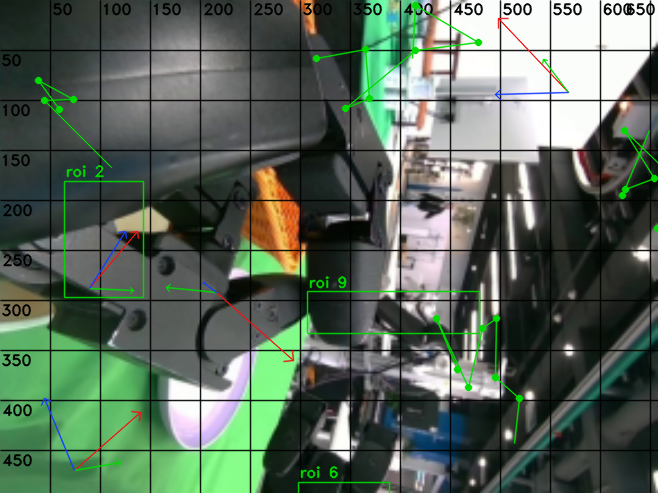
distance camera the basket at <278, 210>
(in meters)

0.39 m

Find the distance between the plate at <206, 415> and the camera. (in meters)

0.46 m

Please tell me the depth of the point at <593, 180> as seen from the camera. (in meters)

5.28 m

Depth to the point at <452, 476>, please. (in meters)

6.80 m

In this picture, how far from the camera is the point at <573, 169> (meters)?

5.55 m

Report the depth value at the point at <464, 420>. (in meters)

6.87 m

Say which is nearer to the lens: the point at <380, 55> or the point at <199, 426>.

the point at <199, 426>

